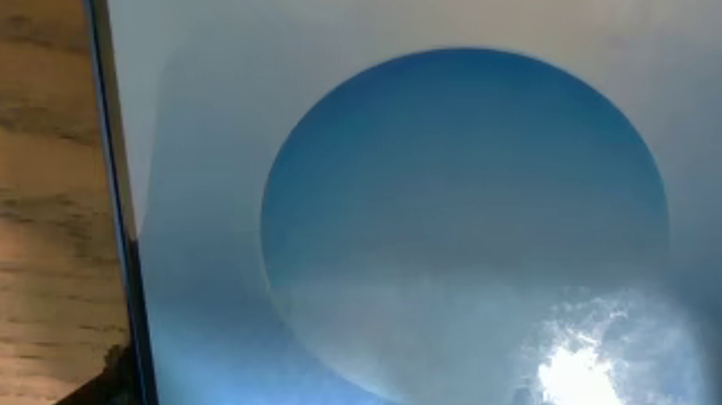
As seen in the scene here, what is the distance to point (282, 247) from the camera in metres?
0.08

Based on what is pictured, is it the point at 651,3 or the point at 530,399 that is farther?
the point at 530,399

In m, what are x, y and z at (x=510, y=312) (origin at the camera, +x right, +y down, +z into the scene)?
(0.017, 0.012, 0.079)

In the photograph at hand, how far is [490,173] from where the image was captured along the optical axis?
0.07m

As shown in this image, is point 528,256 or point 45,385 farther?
point 45,385

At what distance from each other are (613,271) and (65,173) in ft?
0.21

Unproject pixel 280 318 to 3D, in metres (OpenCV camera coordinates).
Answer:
(-0.008, 0.013, 0.083)

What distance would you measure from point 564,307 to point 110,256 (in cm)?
5.5

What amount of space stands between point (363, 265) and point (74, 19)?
0.134 feet

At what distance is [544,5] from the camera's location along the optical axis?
2.50 inches

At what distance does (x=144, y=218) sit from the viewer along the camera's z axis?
0.260 ft

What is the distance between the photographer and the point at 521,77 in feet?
0.22

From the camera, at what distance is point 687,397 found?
0.271 feet

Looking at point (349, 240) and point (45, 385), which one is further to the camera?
point (45, 385)

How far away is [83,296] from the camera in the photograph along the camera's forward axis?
0.10 meters

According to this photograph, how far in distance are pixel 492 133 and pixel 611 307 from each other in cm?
2.5

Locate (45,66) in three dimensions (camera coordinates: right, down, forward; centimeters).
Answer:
(-3.4, -1.5, 8.4)

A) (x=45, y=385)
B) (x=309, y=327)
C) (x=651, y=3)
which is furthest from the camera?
(x=45, y=385)

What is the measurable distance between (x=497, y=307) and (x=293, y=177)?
0.086 feet

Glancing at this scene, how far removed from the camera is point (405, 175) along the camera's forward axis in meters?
0.07

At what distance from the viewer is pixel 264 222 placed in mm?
77

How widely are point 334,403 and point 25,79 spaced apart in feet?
0.17

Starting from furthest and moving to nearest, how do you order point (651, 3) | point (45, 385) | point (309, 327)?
point (45, 385)
point (309, 327)
point (651, 3)
